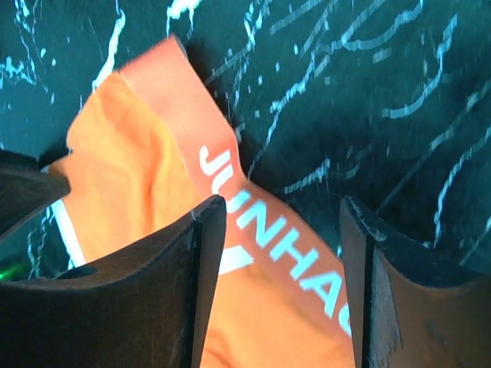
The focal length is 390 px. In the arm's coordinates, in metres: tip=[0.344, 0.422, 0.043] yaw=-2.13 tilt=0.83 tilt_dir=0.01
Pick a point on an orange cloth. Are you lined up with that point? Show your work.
Orange cloth: pixel (151, 160)
Spot straight below the gripper: (307, 190)
Gap right in the image ≈ -0.080 m
Gap up in the image ≈ 0.007 m
Image right, in the arm's axes = (cos(yaw), sin(yaw)) = (cos(-2.13), sin(-2.13)) = (-0.531, -0.848)
Image up, in the arm's axes = (-sin(yaw), cos(yaw)) = (0.848, -0.531)
Move = gap right × image right + gap up × image up = -0.080 × (-0.531, -0.848) + 0.007 × (0.848, -0.531) = (0.048, 0.064) m
Target = tip + move = (0.344, 0.422) + (0.048, 0.064) = (0.392, 0.486) m
Length of the move = √(0.048² + 0.064²) = 0.080 m
Lined up (within 0.02 m)? 0.080 ≥ 0.02, so no
